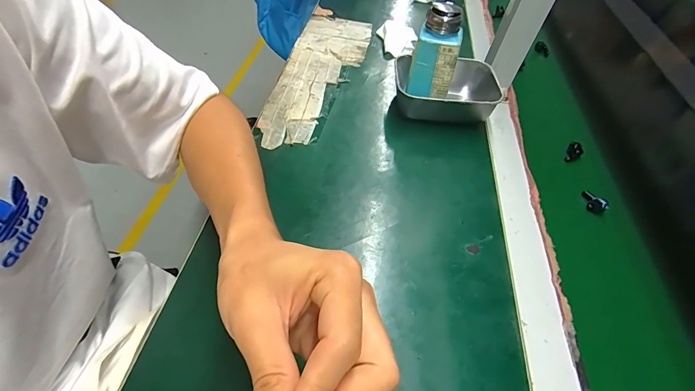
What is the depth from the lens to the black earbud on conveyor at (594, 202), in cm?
38.6
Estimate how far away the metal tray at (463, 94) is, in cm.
46.6
